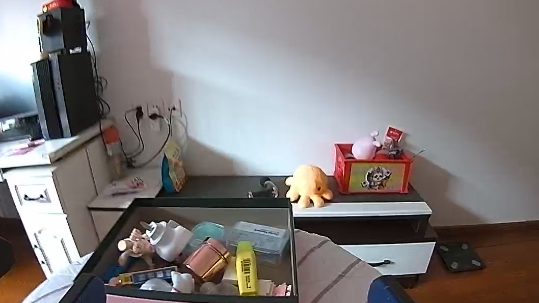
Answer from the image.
**To turn away from the white plug adapter, should the wrist camera pan left or right?**
right

**Someone named the side of the yellow plush that the white plug adapter is on and got it right. Which side did they name, left or right?**
left

**Would the low black-and-white cabinet at [363, 208] be left of centre in a horizontally flipped copy of this image?**
yes

**Which direction, left or right, in the image should the rose-gold cylinder at [208, 259] be carried to place it onto the yellow plush?**
right

